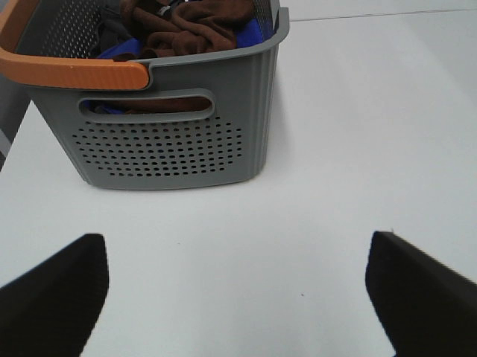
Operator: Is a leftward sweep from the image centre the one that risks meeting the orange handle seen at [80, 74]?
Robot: yes
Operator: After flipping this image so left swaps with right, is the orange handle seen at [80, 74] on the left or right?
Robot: right
